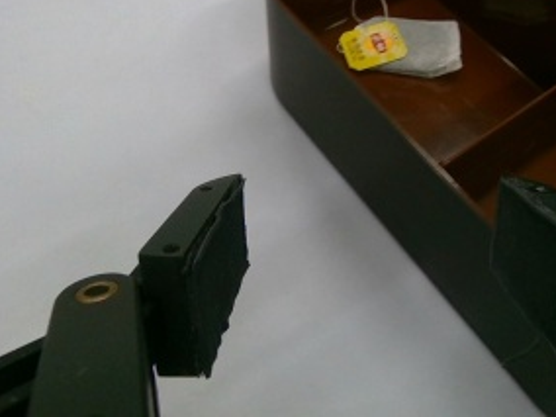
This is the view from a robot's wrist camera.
Prompt: how far away is the yellow tag seen at (374, 47) from the camera in this shot
Reply in plain English.
Response: Approximately 0.227 meters.

Prompt: How broad is the yellow tag seen at (374, 47)? Reply in plain English.
Response: Close to 0.032 meters.

